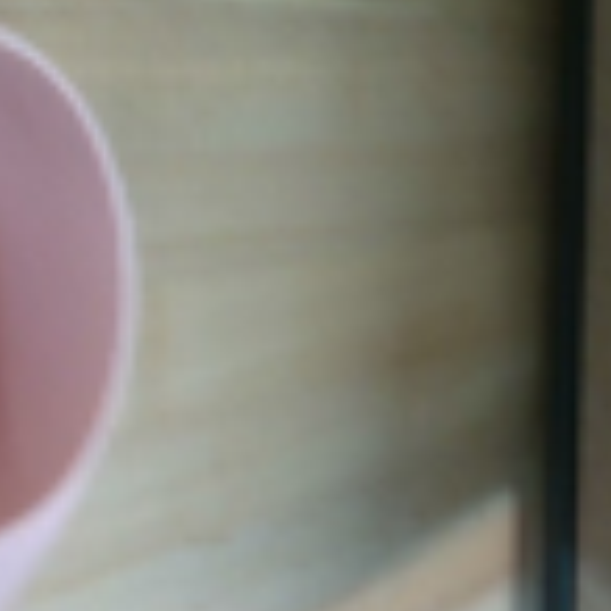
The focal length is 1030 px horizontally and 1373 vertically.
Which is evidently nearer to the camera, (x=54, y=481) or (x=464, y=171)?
(x=54, y=481)

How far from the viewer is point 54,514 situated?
0.828 ft

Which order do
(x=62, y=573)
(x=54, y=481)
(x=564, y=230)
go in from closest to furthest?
1. (x=54, y=481)
2. (x=62, y=573)
3. (x=564, y=230)

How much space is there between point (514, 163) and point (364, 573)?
17.0 centimetres

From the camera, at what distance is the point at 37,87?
256mm

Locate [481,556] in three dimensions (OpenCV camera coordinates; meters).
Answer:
(0.089, 0.095, 0.522)

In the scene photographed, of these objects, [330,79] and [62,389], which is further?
[330,79]

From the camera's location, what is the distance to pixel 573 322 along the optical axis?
1.687 ft

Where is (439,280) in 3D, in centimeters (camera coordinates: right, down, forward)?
(6.3, -0.9, 48.3)

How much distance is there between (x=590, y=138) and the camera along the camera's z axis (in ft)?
1.623

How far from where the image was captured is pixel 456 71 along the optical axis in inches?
18.75

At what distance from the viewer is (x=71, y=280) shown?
280mm

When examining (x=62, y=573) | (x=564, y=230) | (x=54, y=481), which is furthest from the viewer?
(x=564, y=230)

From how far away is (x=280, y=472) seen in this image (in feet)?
1.403

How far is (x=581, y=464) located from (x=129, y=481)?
0.246 m

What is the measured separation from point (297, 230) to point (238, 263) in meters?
0.031

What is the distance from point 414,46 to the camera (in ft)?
1.496

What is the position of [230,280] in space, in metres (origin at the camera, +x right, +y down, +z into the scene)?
(-0.029, -0.007, 0.401)

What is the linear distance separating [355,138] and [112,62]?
119mm

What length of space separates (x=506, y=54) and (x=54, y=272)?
0.285 m

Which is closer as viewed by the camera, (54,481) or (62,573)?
(54,481)

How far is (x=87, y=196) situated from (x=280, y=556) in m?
0.194

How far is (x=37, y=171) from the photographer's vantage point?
0.926 feet
